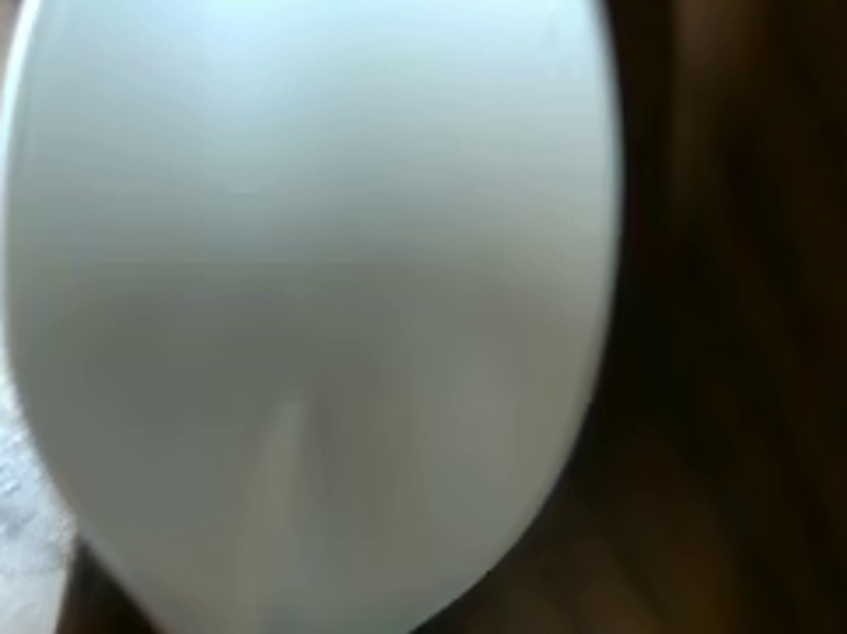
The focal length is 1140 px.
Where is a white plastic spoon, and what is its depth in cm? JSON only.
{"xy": [309, 92], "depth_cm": 6.9}
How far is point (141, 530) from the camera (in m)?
0.082
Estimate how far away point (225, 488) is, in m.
0.080
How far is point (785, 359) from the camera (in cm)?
8.3
